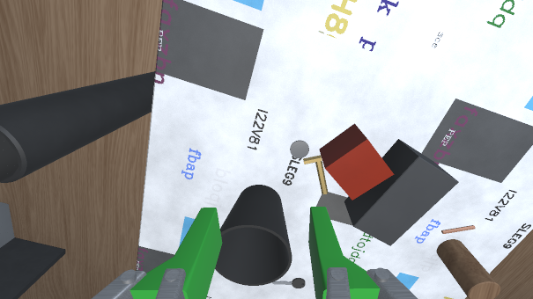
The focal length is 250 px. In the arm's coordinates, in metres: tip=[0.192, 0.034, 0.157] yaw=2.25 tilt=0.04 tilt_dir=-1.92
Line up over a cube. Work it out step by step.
Cube: pixel (354, 162)
Where the gripper would land: (277, 122)
Offset right in the picture ≈ 0.080 m
Offset up in the picture ≈ -0.026 m
Picture right, in the arm's axes = (cos(yaw), sin(yaw)) = (cos(2.25), sin(2.25)) = (-0.628, 0.778)
Picture up, in the arm's axes = (-sin(yaw), cos(yaw)) = (-0.778, -0.628)
Move = offset right * picture right + offset up * picture up = 0.080 * (-0.628, 0.778) + (-0.026) * (-0.778, -0.628) = (-0.030, 0.079) m
New position = tip + move = (0.192, 0.034) + (-0.030, 0.079) = (0.162, 0.113) m
Distance to move = sqrt((-0.030)^2 + 0.079^2) = 0.085 m
Lined up to begin with (within 0.02 m)? 0.085 >= 0.02, so no
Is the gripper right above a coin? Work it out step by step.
Coin: pixel (299, 149)
Where the gripper would land: (277, 122)
Offset right in the picture ≈ 0.026 m
Offset up in the picture ≈ -0.033 m
Picture right, in the arm's axes = (cos(yaw), sin(yaw)) = (cos(2.25), sin(2.25)) = (-0.628, 0.778)
Picture up, in the arm's axes = (-sin(yaw), cos(yaw)) = (-0.778, -0.628)
Move = offset right * picture right + offset up * picture up = 0.026 * (-0.628, 0.778) + (-0.033) * (-0.778, -0.628) = (0.009, 0.041) m
New position = tip + move = (0.192, 0.034) + (0.009, 0.041) = (0.201, 0.075) m
Distance to move = sqrt(0.009^2 + 0.041^2) = 0.042 m
Lined up (within 0.02 m)? 0.042 >= 0.02, so no
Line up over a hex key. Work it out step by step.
Hex key: pixel (319, 171)
Where the gripper would land: (277, 122)
Offset right in the picture ≈ 0.051 m
Offset up in the picture ≈ -0.061 m
Picture right, in the arm's axes = (cos(yaw), sin(yaw)) = (cos(2.25), sin(2.25)) = (-0.628, 0.778)
Picture up, in the arm's axes = (-sin(yaw), cos(yaw)) = (-0.778, -0.628)
Move = offset right * picture right + offset up * picture up = 0.051 * (-0.628, 0.778) + (-0.061) * (-0.778, -0.628) = (0.015, 0.078) m
New position = tip + move = (0.192, 0.034) + (0.015, 0.078) = (0.207, 0.112) m
Distance to move = sqrt(0.015^2 + 0.078^2) = 0.079 m
Lined up to begin with (within 0.02 m)? 0.079 >= 0.02, so no
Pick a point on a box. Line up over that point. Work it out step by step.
Box: pixel (400, 194)
Where the gripper would land: (277, 122)
Offset right in the picture ≈ 0.134 m
Offset up in the picture ≈ -0.065 m
Picture right, in the arm's axes = (cos(yaw), sin(yaw)) = (cos(2.25), sin(2.25)) = (-0.628, 0.778)
Picture up, in the arm's axes = (-sin(yaw), cos(yaw)) = (-0.778, -0.628)
Move = offset right * picture right + offset up * picture up = 0.134 * (-0.628, 0.778) + (-0.065) * (-0.778, -0.628) = (-0.034, 0.145) m
New position = tip + move = (0.192, 0.034) + (-0.034, 0.145) = (0.158, 0.179) m
Distance to move = sqrt((-0.034)^2 + 0.145^2) = 0.149 m
Lined up to begin with (within 0.02 m)? 0.149 >= 0.02, so no
